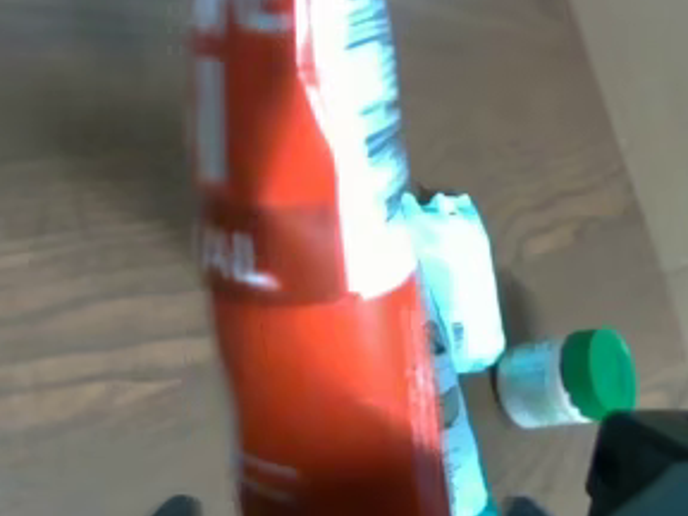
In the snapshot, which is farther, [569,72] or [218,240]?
[569,72]

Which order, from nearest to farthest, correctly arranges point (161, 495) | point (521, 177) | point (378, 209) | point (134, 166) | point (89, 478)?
point (378, 209) → point (89, 478) → point (161, 495) → point (134, 166) → point (521, 177)

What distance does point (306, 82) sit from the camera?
66 mm

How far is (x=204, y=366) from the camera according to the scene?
0.42 meters

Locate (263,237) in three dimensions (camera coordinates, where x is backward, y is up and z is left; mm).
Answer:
(-68, 2, 7)

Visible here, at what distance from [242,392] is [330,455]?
1.0 centimetres

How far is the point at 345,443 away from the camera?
0.07m

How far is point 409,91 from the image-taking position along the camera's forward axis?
0.62m

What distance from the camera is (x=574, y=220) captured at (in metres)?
0.76

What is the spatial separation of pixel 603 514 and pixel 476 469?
41.3 centimetres

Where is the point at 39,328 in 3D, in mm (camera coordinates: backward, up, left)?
(-362, -33, 143)

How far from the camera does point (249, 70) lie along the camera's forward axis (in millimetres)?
67

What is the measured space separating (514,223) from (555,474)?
214 millimetres

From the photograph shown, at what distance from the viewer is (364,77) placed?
0.07m

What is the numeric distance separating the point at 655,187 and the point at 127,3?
2.099ft

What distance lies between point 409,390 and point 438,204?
504 millimetres

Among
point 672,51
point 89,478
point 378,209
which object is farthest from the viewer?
point 672,51

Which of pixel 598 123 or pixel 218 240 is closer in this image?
pixel 218 240

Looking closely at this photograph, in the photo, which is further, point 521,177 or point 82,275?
point 521,177

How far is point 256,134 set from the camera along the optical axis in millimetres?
67

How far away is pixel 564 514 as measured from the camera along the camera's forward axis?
62.6 cm

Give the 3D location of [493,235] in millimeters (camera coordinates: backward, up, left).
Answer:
(-655, 19, -125)
